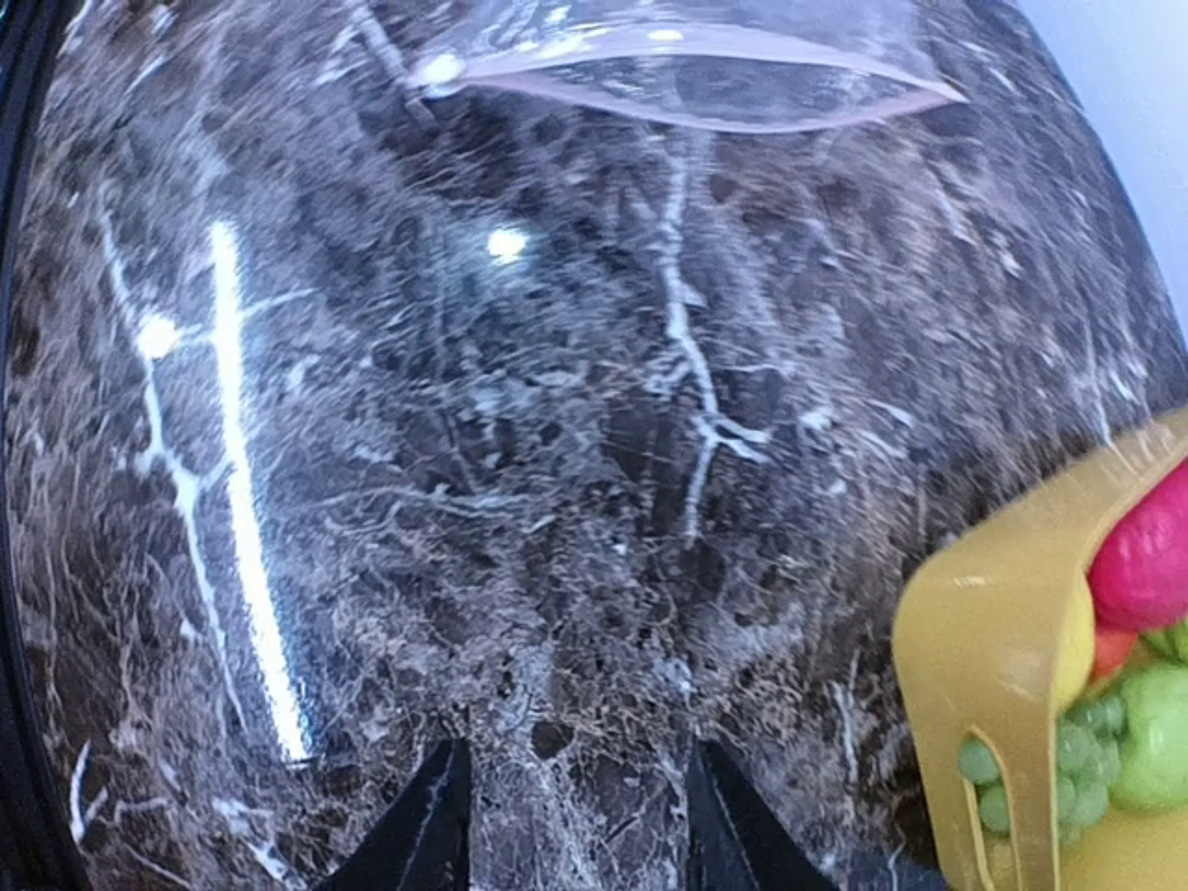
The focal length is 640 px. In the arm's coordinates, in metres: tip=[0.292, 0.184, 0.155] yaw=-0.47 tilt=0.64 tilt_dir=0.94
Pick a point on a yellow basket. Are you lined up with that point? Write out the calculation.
Yellow basket: pixel (992, 607)
Spot straight below the gripper: (537, 654)
Error right in the image ~ 0.151 m
Error up in the image ~ 0.012 m
Image right, in the arm's axes = (cos(yaw), sin(yaw)) = (cos(-0.47), sin(-0.47)) = (0.892, -0.453)
Image up, in the arm's axes = (-sin(yaw), cos(yaw)) = (0.453, 0.892)
Move = error right * image right + error up * image up = 0.151 * (0.892, -0.453) + 0.012 * (0.453, 0.892) = (0.140, -0.058) m
Goal = tip + move = (0.292, 0.184) + (0.140, -0.058) = (0.432, 0.126) m
Distance to move = sqrt(0.140**2 + (-0.058)**2) = 0.152 m
Lined up (within 0.02 m)? 0.152 >= 0.02, so no
